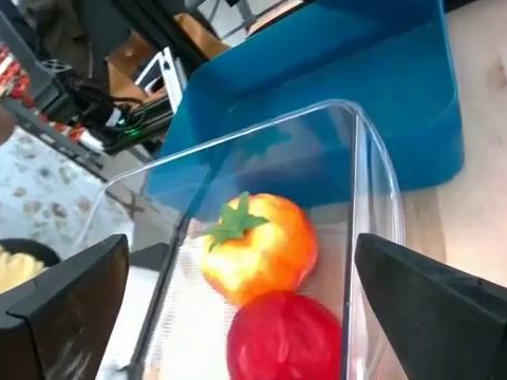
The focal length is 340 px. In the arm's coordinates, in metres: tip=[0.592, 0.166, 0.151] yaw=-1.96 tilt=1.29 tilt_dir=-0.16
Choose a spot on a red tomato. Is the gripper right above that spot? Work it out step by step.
Red tomato: pixel (285, 330)
Spot straight below the gripper: (346, 338)
Error right in the image ≈ -0.027 m
Error up in the image ≈ 0.010 m
Image right, in the arm's axes = (cos(yaw), sin(yaw)) = (cos(-1.96), sin(-1.96)) = (-0.379, -0.925)
Image up, in the arm's axes = (-sin(yaw), cos(yaw)) = (0.925, -0.379)
Move = error right × image right + error up × image up = -0.027 × (-0.379, -0.925) + 0.010 × (0.925, -0.379) = (0.019, 0.021) m
Goal = tip + move = (0.592, 0.166) + (0.019, 0.021) = (0.611, 0.187) m
Length of the move = √(0.019² + 0.021²) = 0.028 m
Lined up (within 0.02 m)? 0.028 ≥ 0.02, so no
